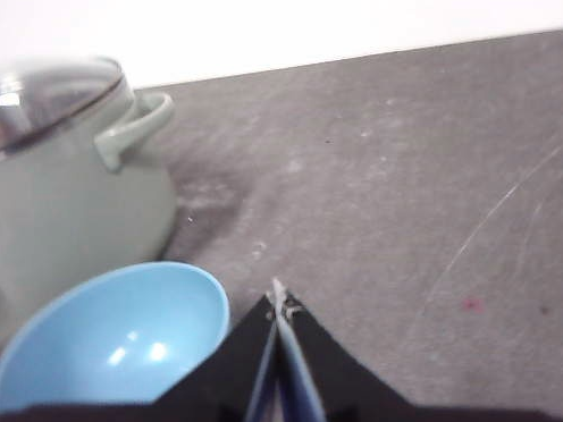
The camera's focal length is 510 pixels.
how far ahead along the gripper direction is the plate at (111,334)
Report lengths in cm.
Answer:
Approximately 14.1 centimeters.
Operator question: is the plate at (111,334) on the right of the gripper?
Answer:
No.
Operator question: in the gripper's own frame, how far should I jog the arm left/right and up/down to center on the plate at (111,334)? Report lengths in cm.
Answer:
9.9 centimeters to the left, then 10.7 centimeters down.
